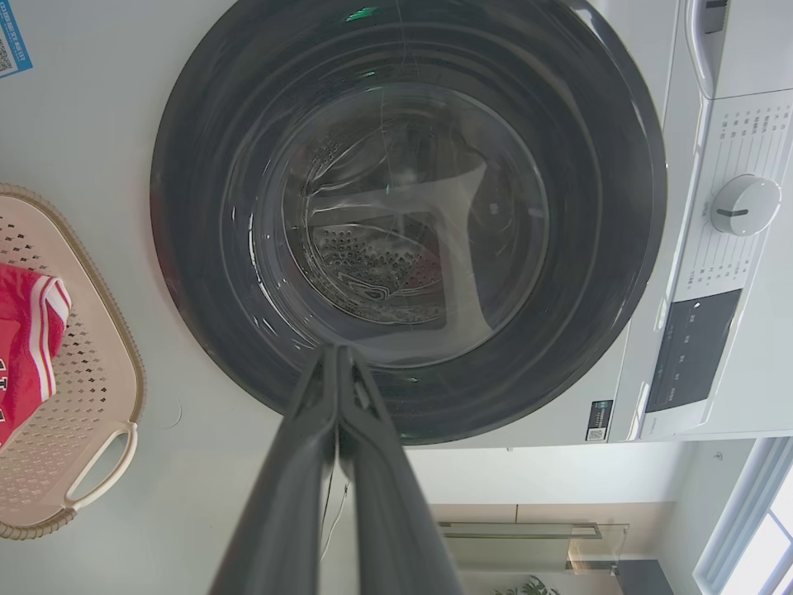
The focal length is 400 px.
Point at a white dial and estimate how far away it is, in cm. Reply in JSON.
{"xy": [748, 197], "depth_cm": 33.9}
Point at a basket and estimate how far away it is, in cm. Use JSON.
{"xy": [17, 501], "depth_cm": 37.4}
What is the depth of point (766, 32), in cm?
28.9
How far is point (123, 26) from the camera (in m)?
0.326
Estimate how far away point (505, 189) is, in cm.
37.4
